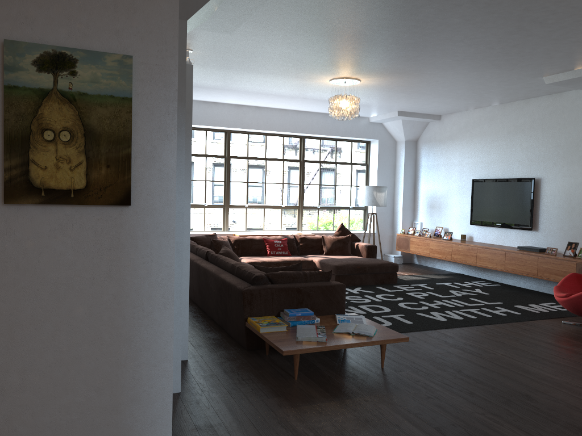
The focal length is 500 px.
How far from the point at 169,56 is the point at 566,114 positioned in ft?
22.9

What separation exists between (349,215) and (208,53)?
568cm

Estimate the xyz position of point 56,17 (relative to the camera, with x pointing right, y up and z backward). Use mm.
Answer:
(-895, 767, -1924)

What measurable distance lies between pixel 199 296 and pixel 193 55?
2839mm

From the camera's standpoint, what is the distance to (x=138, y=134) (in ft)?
6.79

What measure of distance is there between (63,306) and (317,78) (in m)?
5.61

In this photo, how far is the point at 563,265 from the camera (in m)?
6.86

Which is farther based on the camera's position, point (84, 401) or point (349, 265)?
point (349, 265)

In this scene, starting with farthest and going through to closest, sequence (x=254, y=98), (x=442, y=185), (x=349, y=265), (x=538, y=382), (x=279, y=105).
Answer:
(x=442, y=185)
(x=279, y=105)
(x=254, y=98)
(x=349, y=265)
(x=538, y=382)

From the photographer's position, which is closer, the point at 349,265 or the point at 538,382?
the point at 538,382

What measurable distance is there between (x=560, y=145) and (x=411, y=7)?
4.42 m

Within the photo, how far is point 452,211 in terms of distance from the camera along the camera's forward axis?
9.51 meters

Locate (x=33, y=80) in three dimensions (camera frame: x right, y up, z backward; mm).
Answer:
(-958, 514, -1878)

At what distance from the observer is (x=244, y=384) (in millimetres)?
3674

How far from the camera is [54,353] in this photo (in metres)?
1.99

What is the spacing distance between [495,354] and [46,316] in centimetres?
390

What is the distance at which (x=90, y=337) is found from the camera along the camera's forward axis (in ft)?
6.68

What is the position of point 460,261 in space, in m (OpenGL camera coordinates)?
(2.91, -0.75, -8.67)

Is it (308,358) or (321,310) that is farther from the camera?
(321,310)

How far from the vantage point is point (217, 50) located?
5683 millimetres

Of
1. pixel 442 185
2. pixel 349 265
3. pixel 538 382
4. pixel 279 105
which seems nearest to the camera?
pixel 538 382

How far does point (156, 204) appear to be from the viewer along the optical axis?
6.93ft

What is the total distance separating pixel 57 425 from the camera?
6.59ft
